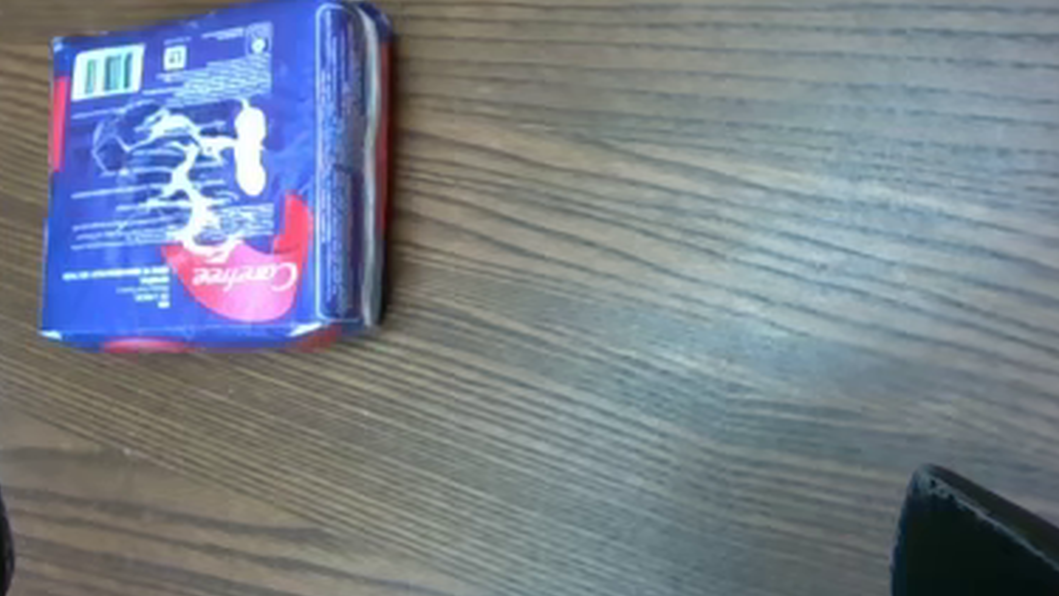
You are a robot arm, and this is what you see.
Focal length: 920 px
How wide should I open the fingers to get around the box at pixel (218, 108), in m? 0.126
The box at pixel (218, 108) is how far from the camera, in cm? 31.9
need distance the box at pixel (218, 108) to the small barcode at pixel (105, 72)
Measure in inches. 2.2
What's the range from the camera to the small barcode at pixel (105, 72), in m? 0.344
